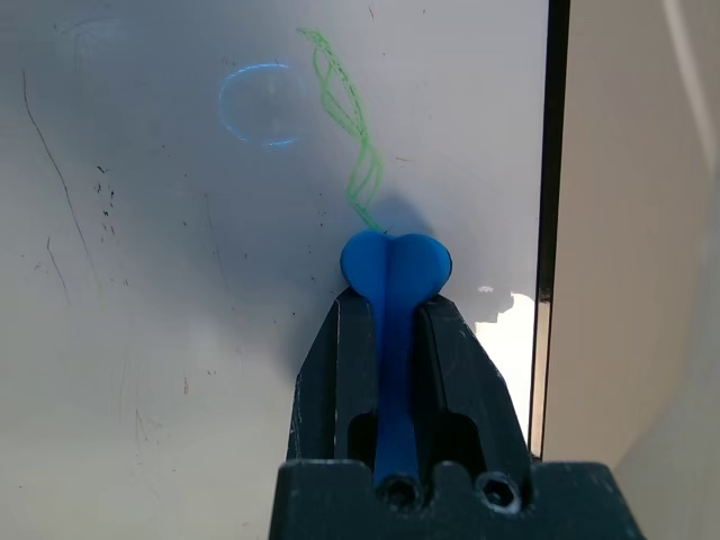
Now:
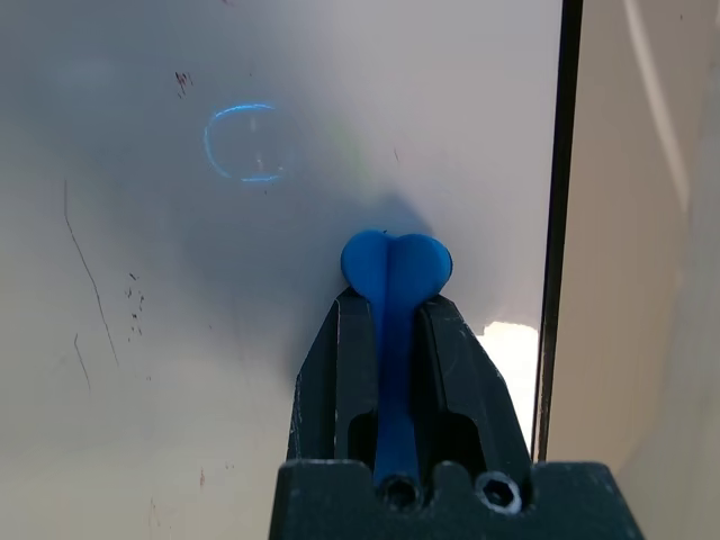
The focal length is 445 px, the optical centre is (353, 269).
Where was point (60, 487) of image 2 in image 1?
[48, 411]
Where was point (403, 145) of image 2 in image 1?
[387, 44]
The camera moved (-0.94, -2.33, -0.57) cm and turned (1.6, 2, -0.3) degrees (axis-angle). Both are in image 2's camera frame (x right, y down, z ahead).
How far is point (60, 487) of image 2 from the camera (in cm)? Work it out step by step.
Same point in image 1: (48, 411)
Lens distortion: small
Corrected for the turn = (48, 411) rotated by (-1.6, -2, 0.3) degrees = (21, 427)
Parallax in y = 427 − 487 = -60 px
Pixels from centre = 427 − 269 = 158 px
Depth = (focal length × move down − pixels from centre × move ahead) ÷ parallax = (445 × (-2.33) − 158 × (-0.57)) ÷ (-60) = (-1036.85 − (-90.06)) ÷ (-60) = -946.79 ÷ (-60) = 15.8 cm
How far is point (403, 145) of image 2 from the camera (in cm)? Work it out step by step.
Same point in image 1: (387, 44)
Lens distortion: small
Corrected for the turn = (387, 44) rotated by (-1.6, -2, 0.3) degrees = (372, 60)
Parallax in y = 60 − 145 = -85 px
Pixels from centre = 60 − 269 = -209 px
Depth = (focal length × move down − pixels from centre × move ahead) ÷ parallax = (445 × (-2.33) − (-209) × (-0.57)) ÷ (-85) = (-1036.85 − 119.13) ÷ (-85) = -1155.98 ÷ (-85) = 13.6 cm
